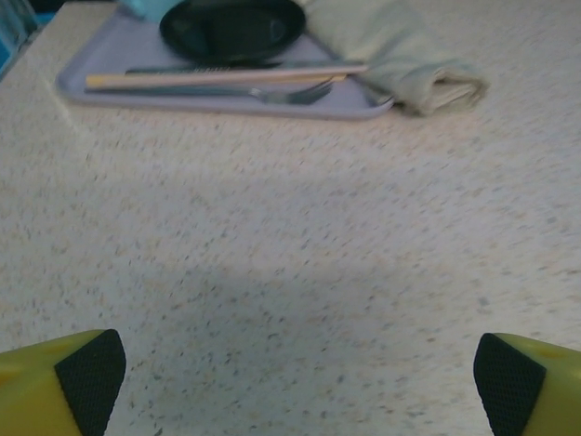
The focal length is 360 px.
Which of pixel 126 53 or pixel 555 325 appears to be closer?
pixel 555 325

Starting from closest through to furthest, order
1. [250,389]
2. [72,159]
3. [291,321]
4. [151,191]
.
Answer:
[250,389]
[291,321]
[151,191]
[72,159]

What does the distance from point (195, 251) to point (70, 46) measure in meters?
0.316

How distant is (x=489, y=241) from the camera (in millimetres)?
231

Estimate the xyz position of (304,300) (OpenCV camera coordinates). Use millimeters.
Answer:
(8, 48, 210)

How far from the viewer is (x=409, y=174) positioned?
0.876 feet

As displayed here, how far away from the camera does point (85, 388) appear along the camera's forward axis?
8.0cm

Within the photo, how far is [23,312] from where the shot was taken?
210 millimetres

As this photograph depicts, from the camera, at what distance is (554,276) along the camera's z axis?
0.704 feet

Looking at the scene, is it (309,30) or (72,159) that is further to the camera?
(309,30)

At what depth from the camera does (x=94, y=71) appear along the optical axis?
350 millimetres

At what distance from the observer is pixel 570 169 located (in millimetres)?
266

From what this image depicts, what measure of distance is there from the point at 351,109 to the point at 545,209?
6.34 inches

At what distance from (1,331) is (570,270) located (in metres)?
0.336

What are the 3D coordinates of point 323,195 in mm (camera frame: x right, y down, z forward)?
(24, -16, 257)

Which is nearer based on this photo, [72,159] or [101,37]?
[72,159]

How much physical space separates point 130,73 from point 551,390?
37.8cm

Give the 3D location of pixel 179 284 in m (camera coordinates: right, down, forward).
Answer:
(-0.067, 0.040, 0.219)

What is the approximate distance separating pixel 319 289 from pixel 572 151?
231mm

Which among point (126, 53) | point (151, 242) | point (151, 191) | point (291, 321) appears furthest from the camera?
point (126, 53)

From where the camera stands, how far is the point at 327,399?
0.179 m

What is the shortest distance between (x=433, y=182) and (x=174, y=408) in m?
0.218

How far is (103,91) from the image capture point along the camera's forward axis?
0.330 m
